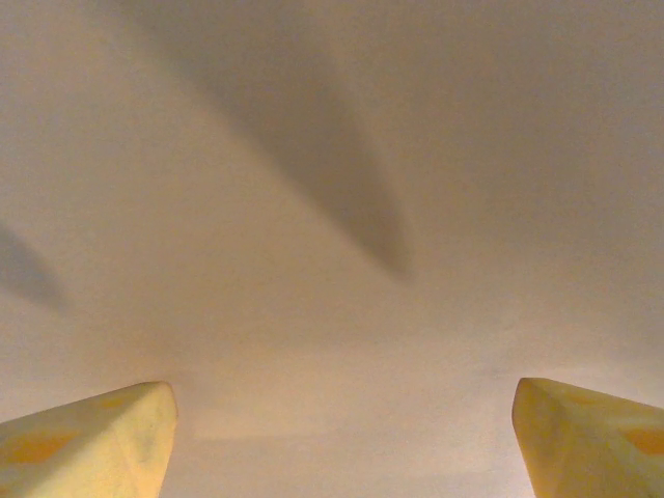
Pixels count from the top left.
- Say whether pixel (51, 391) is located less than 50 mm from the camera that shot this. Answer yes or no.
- No
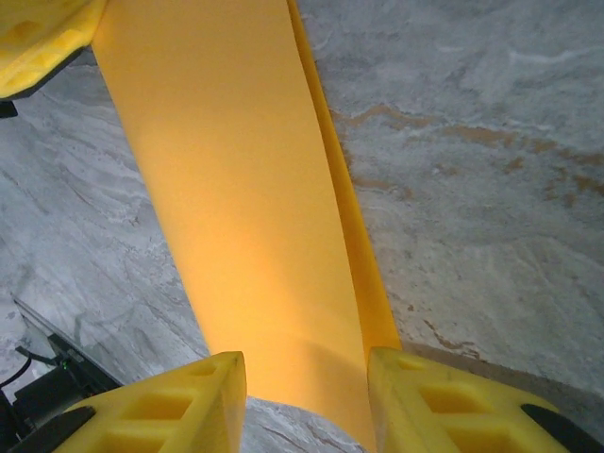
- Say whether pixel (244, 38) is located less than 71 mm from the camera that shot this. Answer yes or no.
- No
